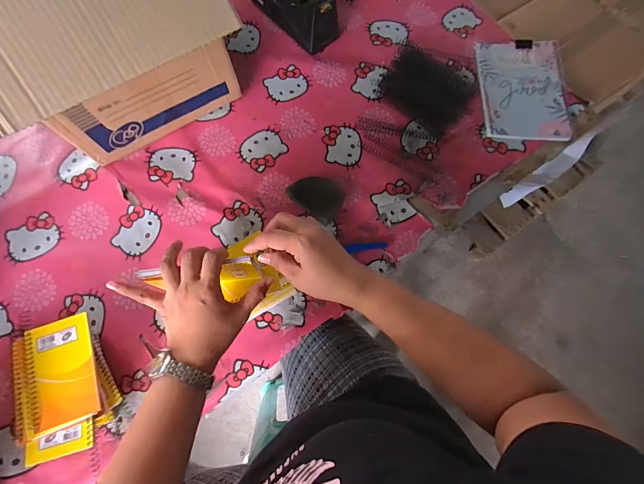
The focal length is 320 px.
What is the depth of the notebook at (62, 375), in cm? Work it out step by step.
Opposite edges: (50, 322), (64, 426)
Actual size: about 13.9 cm
Size in the image = sqrt((64 - 50)^2 + (426 - 322)^2) = 105 px
Depth = focal length * actual size / size in the image = 320 * 13.9 / 105 = 42.4 cm
